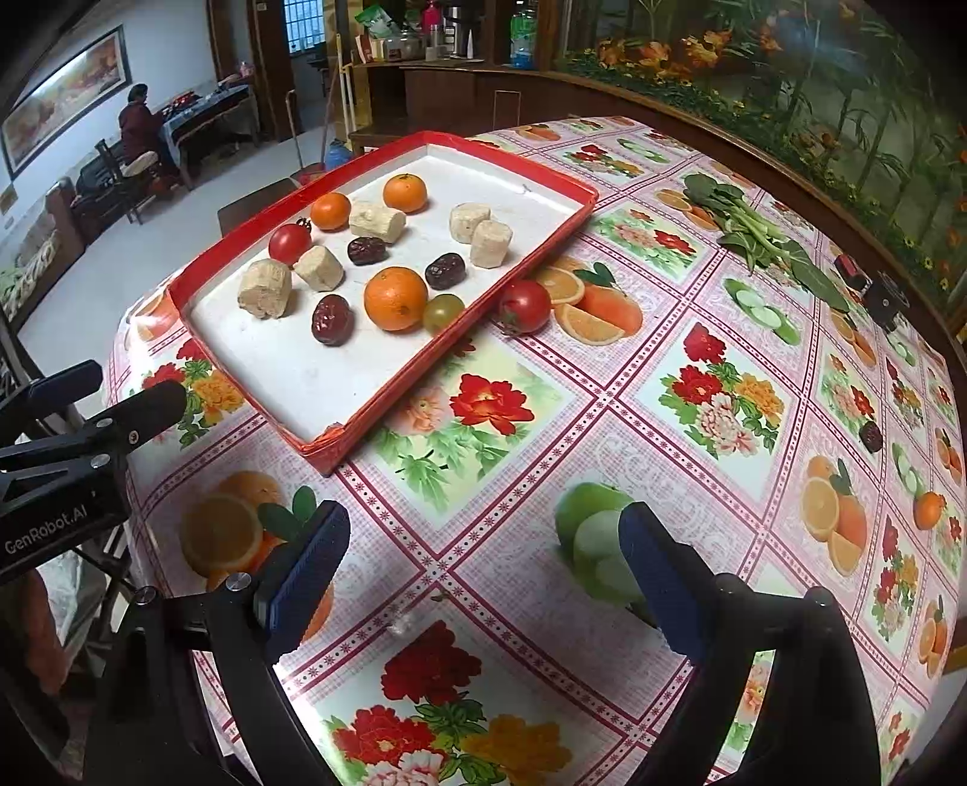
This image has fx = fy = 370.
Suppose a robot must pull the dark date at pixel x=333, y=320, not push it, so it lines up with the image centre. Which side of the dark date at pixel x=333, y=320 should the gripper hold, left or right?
Right
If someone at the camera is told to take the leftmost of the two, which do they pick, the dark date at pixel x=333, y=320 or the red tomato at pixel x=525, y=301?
The dark date
